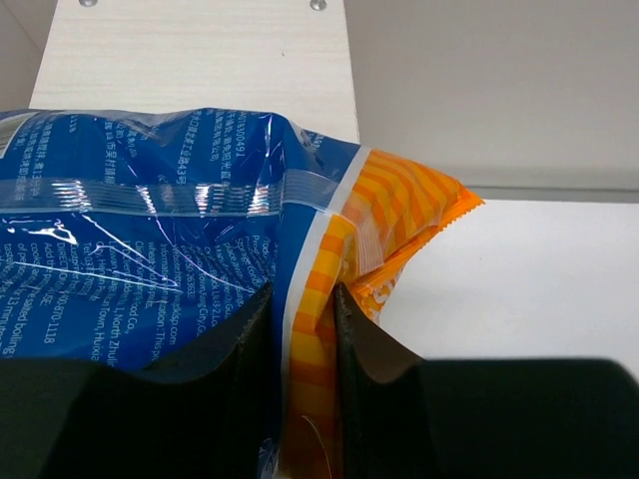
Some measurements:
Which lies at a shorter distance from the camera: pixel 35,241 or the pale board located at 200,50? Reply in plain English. Pixel 35,241 sits closer.
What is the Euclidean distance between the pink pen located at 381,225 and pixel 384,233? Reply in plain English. I can't tell, because I don't see any pink pen.
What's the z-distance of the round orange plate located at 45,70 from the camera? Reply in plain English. I can't find the round orange plate in this picture.
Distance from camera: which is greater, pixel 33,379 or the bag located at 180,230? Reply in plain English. The farther one is the bag located at 180,230.
